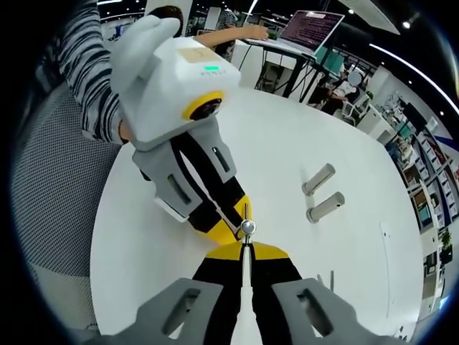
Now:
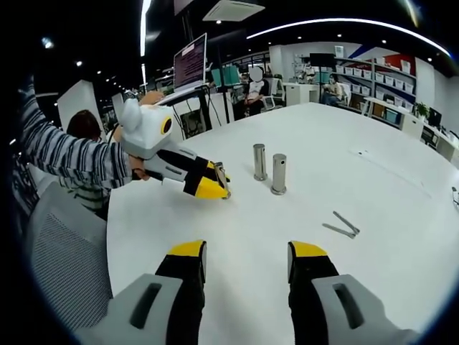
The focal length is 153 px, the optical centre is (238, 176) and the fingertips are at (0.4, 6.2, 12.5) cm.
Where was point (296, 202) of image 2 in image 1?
[318, 239]
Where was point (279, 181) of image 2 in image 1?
[320, 212]
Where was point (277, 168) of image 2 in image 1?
[329, 203]
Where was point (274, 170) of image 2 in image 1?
[326, 201]
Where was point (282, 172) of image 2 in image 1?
[329, 209]
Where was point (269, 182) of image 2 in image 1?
[311, 202]
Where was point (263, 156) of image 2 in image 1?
[326, 179]
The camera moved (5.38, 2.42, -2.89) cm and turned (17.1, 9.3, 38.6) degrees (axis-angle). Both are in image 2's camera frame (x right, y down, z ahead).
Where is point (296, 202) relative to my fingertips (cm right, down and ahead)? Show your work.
Same point in image 1: (318, 239)
Lens distortion: too large to triangulate
Depth by eye ≈ 22.2 cm
Right of the camera ≈ 9.0 cm
Down from the camera ≈ 4.0 cm
Offset = (right, down, depth) - fingertips = (9.0, 4.0, 22.2) - (0.4, 6.2, 12.5) = (8.6, -2.2, 9.7) cm
Would the fingertips close on that exact spot? no
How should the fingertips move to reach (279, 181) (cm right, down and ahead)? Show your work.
Same point in image 1: (320, 212)
Lens distortion: too large to triangulate
Depth by eye ≈ 23.0 cm
Right of the camera = (x - centre x) * depth / focal length = (279 - 238) * 23.0 / 153 = 6.2 cm
Down from the camera = (y - centre y) * depth / focal length = (181 - 176) * 23.0 / 153 = 0.8 cm
Offset = (right, down, depth) - fingertips = (6.2, 0.8, 23.0) - (0.4, 6.2, 12.5) = (5.8, -5.4, 10.5) cm
Would the fingertips close on that exact spot? no
